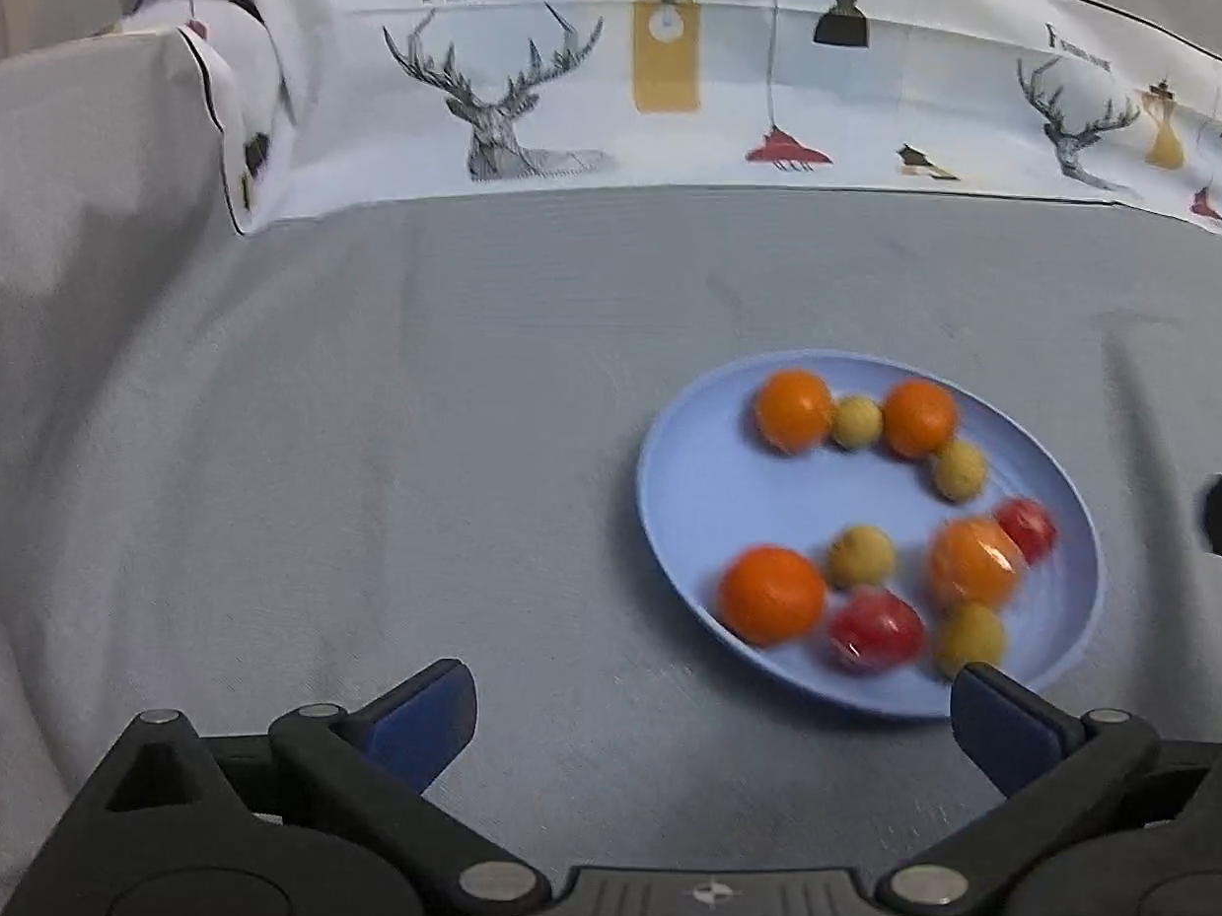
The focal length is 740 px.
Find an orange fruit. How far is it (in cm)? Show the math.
Location: (769, 591)
Opposite edges: (735, 632), (808, 559)
Apparent size = sqrt((808 - 735)^2 + (632 - 559)^2) = 103 px
Physical size ≈ 3.7 cm
Depth = focal length * physical size / apparent size = 740 * 3.7 / 103 = 26.6 cm
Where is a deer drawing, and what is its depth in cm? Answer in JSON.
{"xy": [495, 155], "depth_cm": 54.8}
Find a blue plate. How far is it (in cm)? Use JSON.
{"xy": [715, 493], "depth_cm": 31.6}
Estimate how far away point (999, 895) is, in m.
0.059
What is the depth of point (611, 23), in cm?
55.3
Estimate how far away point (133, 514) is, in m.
0.256
